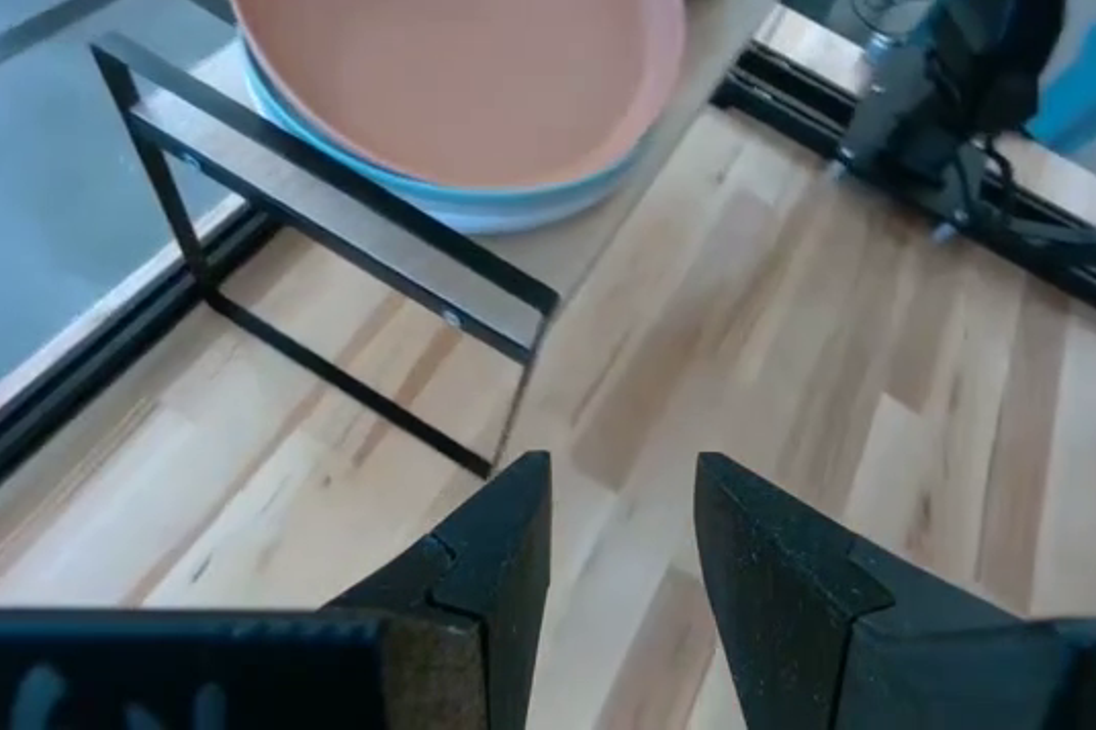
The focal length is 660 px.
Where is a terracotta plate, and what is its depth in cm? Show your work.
Position in the image: (483, 88)
Opposite edges: (281, 90), (669, 90)
Size in the image = 669 − 281 = 388 px
Real size ≈ 15.8 cm
Distance = focal length × real size / size in the image = 660 × 15.8 / 388 = 26.9 cm
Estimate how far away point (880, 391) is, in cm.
48.2
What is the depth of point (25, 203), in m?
1.337
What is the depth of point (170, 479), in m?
0.350
